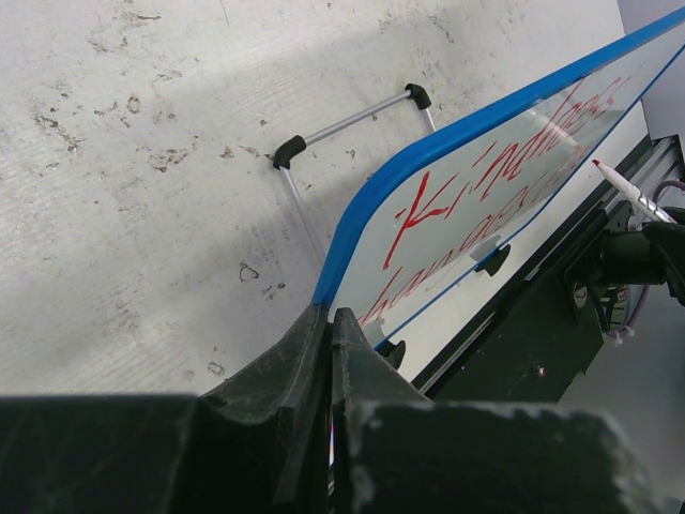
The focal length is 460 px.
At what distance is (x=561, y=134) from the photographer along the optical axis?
0.722ft

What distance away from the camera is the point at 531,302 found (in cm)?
46.5

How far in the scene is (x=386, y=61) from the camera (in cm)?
35.6

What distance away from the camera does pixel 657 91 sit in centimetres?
68.0

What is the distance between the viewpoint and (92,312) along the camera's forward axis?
23.3 cm

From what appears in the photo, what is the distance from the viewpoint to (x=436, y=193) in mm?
146

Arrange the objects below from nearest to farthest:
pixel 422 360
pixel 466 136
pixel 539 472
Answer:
pixel 539 472 → pixel 466 136 → pixel 422 360

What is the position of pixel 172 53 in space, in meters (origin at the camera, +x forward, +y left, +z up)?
(0.260, 0.095, 0.114)

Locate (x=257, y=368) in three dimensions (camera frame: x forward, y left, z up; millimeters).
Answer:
(92, 17, -22)

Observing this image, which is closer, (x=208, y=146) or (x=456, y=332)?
(x=208, y=146)

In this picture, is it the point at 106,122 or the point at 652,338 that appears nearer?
the point at 106,122

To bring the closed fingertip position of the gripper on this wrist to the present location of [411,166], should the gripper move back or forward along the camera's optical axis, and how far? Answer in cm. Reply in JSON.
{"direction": "back", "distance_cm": 3.5}

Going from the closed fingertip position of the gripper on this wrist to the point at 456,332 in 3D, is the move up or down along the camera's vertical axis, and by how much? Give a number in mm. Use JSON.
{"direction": "down", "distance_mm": 46}

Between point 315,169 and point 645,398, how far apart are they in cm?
59.9

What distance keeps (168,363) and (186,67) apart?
167 millimetres

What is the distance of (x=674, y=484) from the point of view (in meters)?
0.687

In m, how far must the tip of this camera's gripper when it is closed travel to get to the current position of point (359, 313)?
0.047

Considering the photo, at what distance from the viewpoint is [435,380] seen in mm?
383

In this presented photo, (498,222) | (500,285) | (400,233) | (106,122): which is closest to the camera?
(400,233)

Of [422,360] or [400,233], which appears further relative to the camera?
[422,360]

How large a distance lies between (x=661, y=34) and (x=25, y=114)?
30.1 cm

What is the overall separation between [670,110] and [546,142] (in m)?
0.635

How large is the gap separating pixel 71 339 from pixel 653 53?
325 mm

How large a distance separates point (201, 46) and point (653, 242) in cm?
34.0

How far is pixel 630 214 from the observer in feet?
1.951

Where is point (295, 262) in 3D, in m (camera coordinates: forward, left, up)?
(0.304, 0.030, -0.004)

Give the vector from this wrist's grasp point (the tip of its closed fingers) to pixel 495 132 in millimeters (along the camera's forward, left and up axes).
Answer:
(-9, -50, 57)
